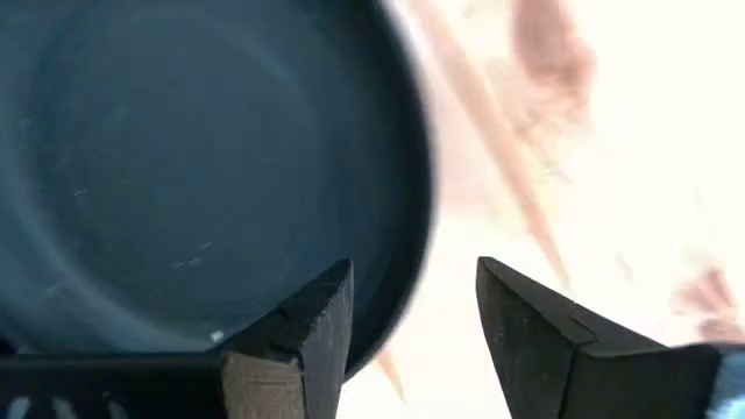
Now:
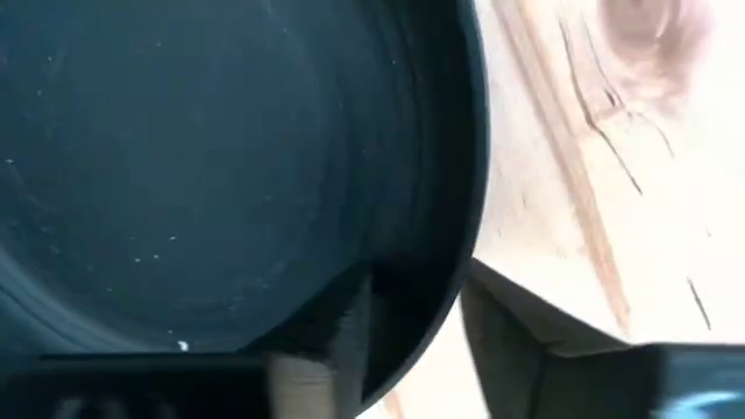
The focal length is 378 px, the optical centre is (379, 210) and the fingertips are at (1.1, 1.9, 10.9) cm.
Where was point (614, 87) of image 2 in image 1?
[532, 106]
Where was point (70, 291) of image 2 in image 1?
[125, 294]
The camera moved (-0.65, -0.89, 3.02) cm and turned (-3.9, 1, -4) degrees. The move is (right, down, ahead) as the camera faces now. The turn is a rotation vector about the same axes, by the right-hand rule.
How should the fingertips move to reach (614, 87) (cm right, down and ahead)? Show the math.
In image 1: (532, 106)
Lens distortion: small
With the camera's turn undone = (532, 106) rotated by (3.9, -1, 4) degrees = (535, 90)
Disparity in x = 535 − 614 = -79 px
Pixels from centre = 535 − 379 = 156 px
Depth = (focal length × move right − pixels from centre × move ahead) ÷ disparity = (378 × (-0.65) − 156 × 3.02) ÷ (-79) = (-245.7 − 471.12) ÷ (-79) = -716.82 ÷ (-79) = 9.1 cm
Right of the camera = (x − centre x) × depth ÷ focal length = (614 − 379) × 9.1 ÷ 378 = 5.7 cm
Down from the camera = (y − centre y) × depth ÷ focal length = (87 − 210) × 9.1 ÷ 378 = -3.0 cm
Offset = (right, down, depth) − fingertips = (5.7, -3.0, 9.1) − (1.1, 1.9, 10.9) = (4.6, -4.9, -1.8) cm
Would closing now pinch that exact spot? no
